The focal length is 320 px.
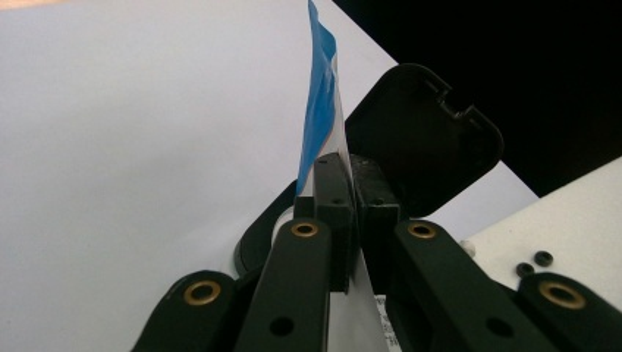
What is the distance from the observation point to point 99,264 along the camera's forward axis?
0.20m

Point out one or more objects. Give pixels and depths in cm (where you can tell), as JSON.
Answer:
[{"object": "black flip lid", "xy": [427, 140], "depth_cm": 16.8}, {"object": "pouch", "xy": [320, 110]}, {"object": "white sheet", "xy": [134, 132], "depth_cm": 25.0}]

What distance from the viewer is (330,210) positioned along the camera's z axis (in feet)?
0.27

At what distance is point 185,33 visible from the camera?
1.075 ft

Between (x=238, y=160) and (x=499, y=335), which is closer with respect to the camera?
(x=499, y=335)

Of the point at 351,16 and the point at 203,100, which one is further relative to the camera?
the point at 351,16

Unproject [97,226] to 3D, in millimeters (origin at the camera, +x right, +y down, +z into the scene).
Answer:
(-140, 33, 206)

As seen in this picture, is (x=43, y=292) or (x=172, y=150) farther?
(x=172, y=150)

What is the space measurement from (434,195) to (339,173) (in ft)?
0.32

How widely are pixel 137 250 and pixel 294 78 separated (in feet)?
0.79

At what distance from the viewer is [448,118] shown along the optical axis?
0.16 metres

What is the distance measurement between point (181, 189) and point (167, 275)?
64 mm

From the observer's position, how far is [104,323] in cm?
18.3

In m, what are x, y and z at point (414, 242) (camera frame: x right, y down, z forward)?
(0.023, 0.015, 0.071)

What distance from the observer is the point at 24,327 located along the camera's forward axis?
16.9cm

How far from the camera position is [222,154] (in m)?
0.27

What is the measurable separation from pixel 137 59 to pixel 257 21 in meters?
0.16

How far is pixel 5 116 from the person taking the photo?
0.22 m
